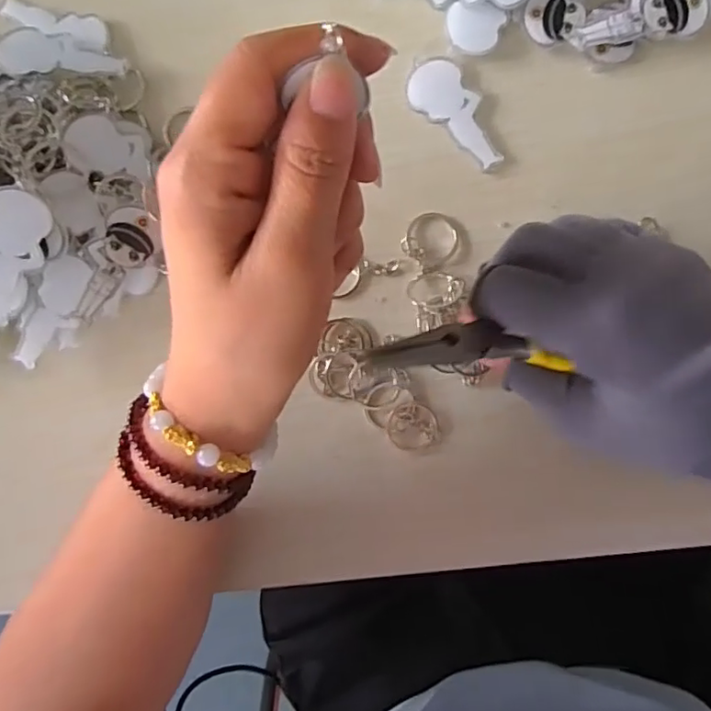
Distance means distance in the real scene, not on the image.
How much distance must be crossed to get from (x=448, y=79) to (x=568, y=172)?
70mm

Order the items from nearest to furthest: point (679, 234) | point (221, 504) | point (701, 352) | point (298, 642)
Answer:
point (701, 352)
point (221, 504)
point (679, 234)
point (298, 642)

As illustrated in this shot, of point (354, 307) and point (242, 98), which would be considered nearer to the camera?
point (242, 98)

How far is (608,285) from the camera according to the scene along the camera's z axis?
0.621 ft

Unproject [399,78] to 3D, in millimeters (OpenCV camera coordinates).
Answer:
(20, -128, 267)

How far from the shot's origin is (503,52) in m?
0.263

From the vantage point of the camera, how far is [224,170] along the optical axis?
15.4 cm

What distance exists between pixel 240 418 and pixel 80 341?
0.134 m

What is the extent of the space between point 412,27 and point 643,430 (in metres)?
0.204

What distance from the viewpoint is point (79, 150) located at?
0.841 feet

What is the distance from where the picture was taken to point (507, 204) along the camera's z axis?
0.877ft

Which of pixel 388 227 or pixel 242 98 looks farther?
pixel 388 227

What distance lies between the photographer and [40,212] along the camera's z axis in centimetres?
24.4

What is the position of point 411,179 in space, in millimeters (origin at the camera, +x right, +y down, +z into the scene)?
(26, -82, 269)

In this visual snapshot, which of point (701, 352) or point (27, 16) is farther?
point (27, 16)

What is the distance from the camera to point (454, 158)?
26.9cm

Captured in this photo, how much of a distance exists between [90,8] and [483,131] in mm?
200

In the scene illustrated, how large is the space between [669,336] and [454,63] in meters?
0.162

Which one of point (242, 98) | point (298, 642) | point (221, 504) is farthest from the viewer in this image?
point (298, 642)

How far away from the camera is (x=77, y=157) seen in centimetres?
25.6

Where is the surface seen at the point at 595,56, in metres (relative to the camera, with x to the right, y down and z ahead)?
(0.110, -0.137, 0.263)

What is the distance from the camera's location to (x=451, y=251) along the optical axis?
27.0cm

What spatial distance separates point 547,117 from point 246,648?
0.558 meters
